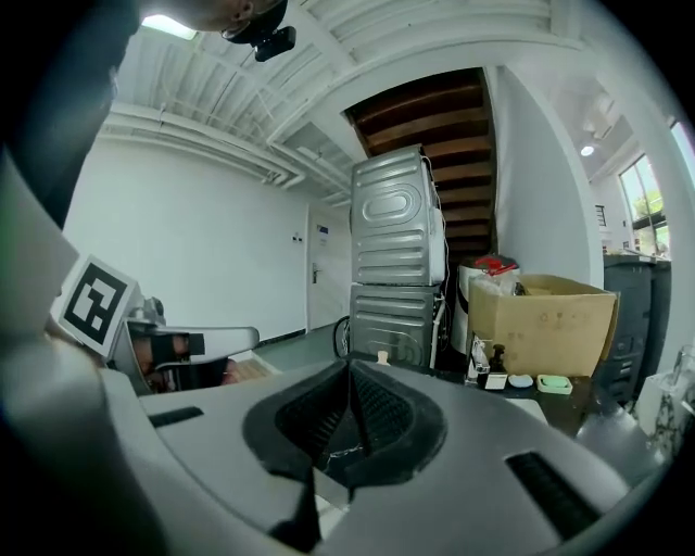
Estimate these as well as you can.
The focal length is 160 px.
closer one? the bottle located at (382, 357) / the spot at (304, 341)
the bottle located at (382, 357)

Need depth of the spot at (204, 282) from the camera.
4.6 feet

Please identify which of the spot at (434, 223) and the spot at (257, 216) is nearest the camera.
the spot at (434, 223)

closer to camera: the spot at (427, 133) or the spot at (267, 294)?
the spot at (427, 133)

Can you tell how far the spot at (267, 146) is from the camera?
4.8 feet

Find the real distance, not the image one, between the bottle located at (382, 357) and the spot at (304, 341).
6.5 feet

Quick check: how far is the spot at (267, 294) from the spot at (427, 133)?
8.3 feet

